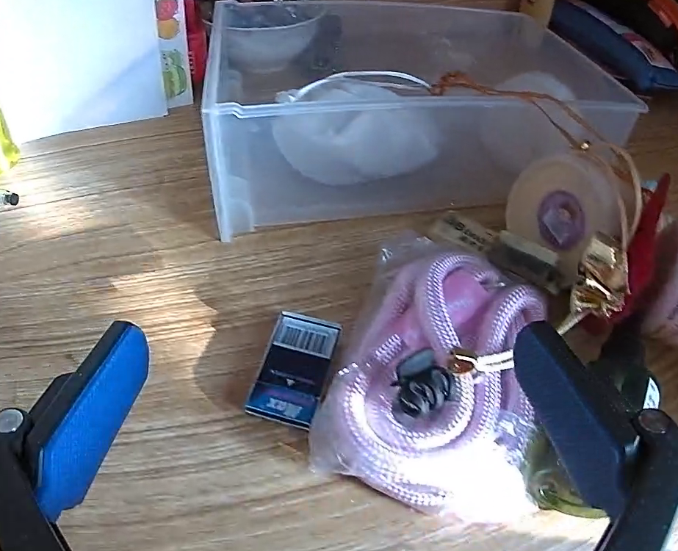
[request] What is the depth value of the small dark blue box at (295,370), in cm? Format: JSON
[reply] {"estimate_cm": 17.8}
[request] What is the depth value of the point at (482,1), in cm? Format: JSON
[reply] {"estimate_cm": 43.4}
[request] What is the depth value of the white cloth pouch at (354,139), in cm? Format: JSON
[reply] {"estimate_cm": 20.1}
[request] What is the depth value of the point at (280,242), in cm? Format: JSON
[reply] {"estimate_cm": 23.2}
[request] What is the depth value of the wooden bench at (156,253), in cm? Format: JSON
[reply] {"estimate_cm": 22.0}
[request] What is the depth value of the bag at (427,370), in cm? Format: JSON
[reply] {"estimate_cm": 15.9}
